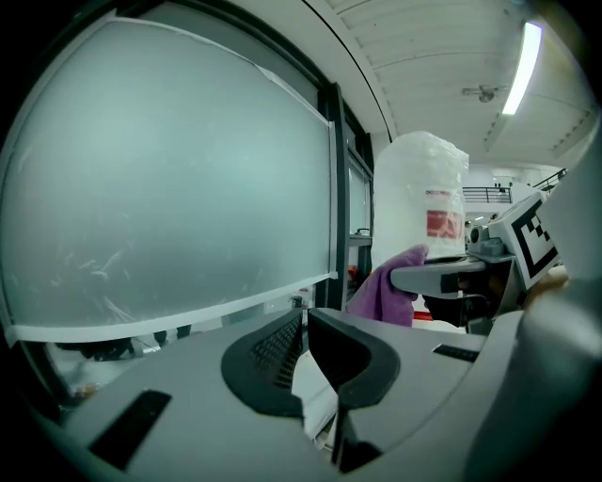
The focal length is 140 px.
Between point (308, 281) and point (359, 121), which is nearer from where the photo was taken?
point (308, 281)

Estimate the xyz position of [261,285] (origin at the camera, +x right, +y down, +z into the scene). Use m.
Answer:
(-0.176, 0.200, 0.588)

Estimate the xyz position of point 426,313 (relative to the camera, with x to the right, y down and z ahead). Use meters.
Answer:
(0.282, 0.167, 0.239)

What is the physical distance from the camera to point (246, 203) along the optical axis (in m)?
0.523

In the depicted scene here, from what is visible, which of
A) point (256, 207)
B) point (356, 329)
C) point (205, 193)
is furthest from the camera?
point (256, 207)

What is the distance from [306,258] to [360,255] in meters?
1.139

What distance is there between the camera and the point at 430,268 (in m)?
0.110

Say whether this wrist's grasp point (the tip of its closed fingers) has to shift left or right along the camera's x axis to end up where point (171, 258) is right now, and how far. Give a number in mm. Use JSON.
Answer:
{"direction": "left", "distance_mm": 403}

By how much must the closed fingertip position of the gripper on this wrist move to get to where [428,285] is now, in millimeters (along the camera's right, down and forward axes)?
(119, -7, 1)

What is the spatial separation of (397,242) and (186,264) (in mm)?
584

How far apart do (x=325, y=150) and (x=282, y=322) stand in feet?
3.684

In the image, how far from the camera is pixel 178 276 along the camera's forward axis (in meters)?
0.351

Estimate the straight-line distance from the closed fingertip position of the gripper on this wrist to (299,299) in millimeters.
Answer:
944

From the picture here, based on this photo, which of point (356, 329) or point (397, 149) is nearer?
point (356, 329)

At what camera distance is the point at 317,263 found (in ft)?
2.922

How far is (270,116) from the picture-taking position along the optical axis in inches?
22.02

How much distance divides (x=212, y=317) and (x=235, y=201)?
43.3 centimetres

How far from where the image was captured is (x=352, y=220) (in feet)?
4.083

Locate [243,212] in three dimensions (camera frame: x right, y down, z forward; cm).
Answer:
(-22.7, -10.6, 51.5)

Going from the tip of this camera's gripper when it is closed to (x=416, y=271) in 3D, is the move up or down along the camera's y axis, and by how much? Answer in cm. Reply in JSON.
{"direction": "up", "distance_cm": 2.0}

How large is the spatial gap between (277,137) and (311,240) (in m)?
0.587

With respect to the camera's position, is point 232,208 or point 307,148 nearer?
point 232,208

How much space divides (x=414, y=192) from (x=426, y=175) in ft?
0.149

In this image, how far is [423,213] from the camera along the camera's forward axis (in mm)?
230

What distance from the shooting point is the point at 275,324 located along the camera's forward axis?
7.9 cm

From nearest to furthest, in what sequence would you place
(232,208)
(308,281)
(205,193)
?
(205,193) < (232,208) < (308,281)

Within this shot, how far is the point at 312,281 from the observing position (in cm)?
85.7
